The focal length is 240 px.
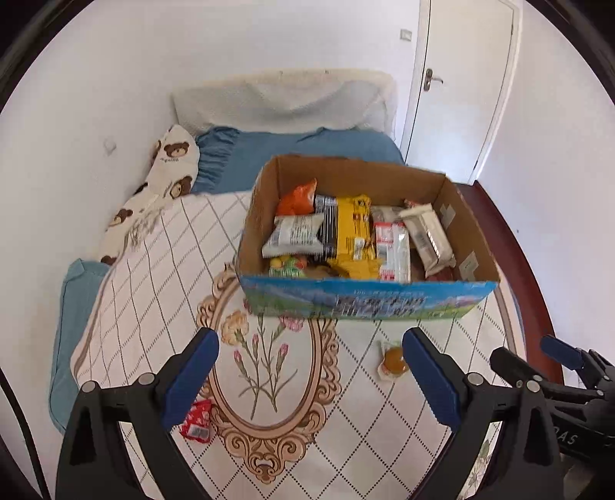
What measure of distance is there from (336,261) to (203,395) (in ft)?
0.894

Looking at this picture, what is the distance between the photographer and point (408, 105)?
1.345 m

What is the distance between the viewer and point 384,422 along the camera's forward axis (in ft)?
0.787

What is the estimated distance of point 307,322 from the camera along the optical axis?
32.2 cm

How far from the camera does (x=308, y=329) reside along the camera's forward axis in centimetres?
31.7

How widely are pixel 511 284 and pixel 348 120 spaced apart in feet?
5.399

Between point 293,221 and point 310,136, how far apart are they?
4.144 feet

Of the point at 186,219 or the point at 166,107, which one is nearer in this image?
the point at 186,219

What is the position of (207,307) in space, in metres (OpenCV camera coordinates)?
(-0.155, 0.071, 0.331)

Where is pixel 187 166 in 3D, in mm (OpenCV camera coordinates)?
(-684, -529, 1119)

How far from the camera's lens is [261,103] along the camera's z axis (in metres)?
1.285

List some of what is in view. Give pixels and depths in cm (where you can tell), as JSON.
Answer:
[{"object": "open cardboard box", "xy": [365, 303], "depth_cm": 27.1}, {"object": "red wrapped snack", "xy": [197, 419], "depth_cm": 23.7}, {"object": "small clear-wrapped orange pastry", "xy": [392, 360]}, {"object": "blue sheet", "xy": [291, 150]}, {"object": "quilt", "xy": [153, 292], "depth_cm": 35.0}, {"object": "bear-print pillow", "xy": [168, 162], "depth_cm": 106.5}]

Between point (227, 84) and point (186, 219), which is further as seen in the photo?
point (227, 84)

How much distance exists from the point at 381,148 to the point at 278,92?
2.482 ft

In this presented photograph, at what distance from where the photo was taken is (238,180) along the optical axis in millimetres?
1120

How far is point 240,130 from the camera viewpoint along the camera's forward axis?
1.422 m

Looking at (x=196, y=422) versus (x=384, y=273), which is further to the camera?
(x=384, y=273)

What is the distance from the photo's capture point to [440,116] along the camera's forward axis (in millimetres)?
1371
